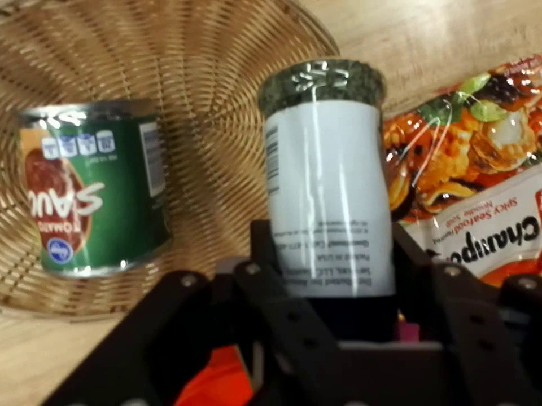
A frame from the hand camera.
When the orange packet at column 506, row 153 and the container at column 328, row 169 are compared by camera distance, the farther is the orange packet.
The range from the camera to the green can at column 122, row 214 is 17 cm.
Measured point to point, the orange packet at column 506, row 153 and the brown woven basket at column 213, row 62 are 17 cm apart.
Seen from the camera, the brown woven basket at column 213, row 62 lies at a depth of 23 cm.
The image puts the surface at column 487, row 234 at a depth of 24 cm.
